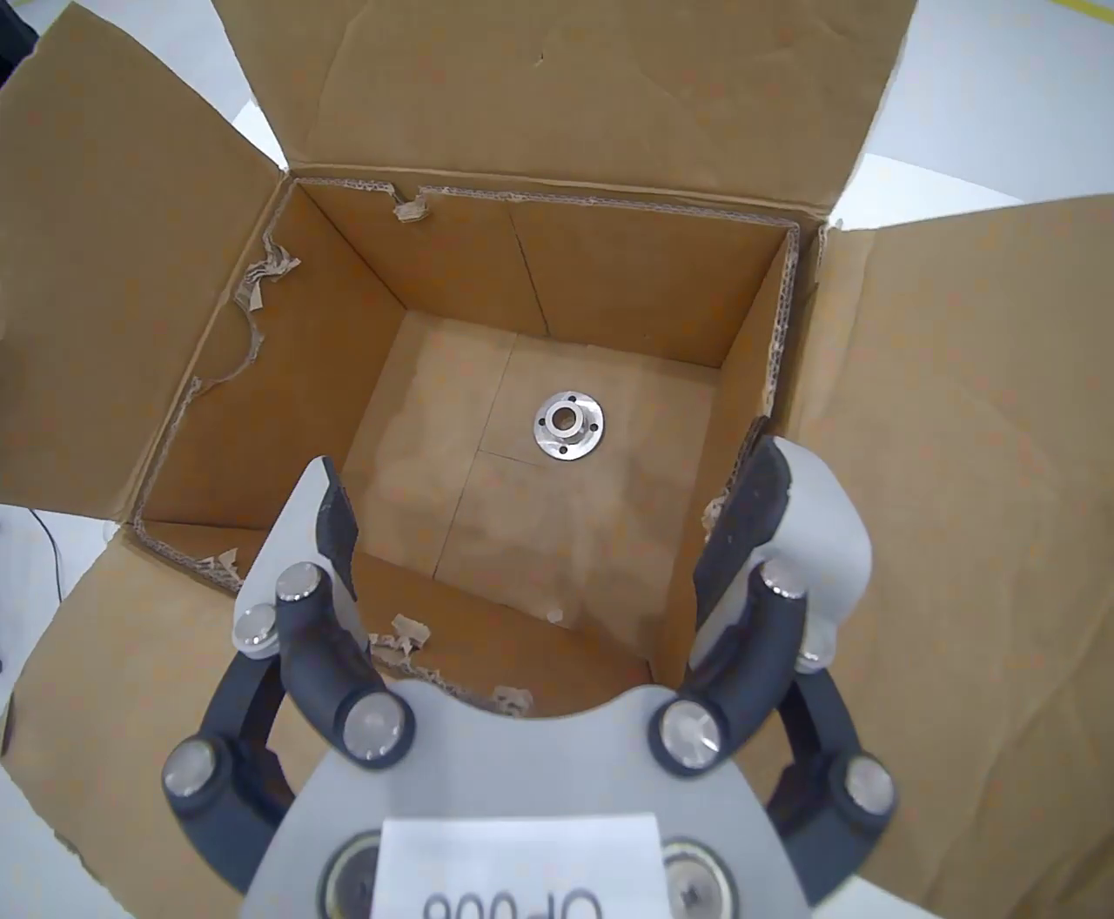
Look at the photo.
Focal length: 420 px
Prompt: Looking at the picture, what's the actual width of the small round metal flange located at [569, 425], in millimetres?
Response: Approximately 56 millimetres.

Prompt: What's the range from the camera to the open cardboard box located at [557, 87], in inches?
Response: Approximately 6.5 inches.

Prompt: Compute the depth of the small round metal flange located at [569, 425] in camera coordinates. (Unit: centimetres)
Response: Approximately 33.4 centimetres.

